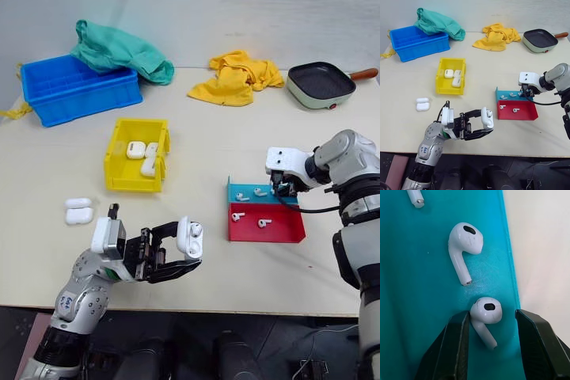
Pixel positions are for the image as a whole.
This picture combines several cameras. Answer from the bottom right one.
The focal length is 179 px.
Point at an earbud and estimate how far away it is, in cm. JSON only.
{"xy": [486, 313], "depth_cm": 9.4}
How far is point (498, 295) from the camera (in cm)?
11.1
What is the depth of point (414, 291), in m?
0.099
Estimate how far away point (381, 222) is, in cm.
9.3
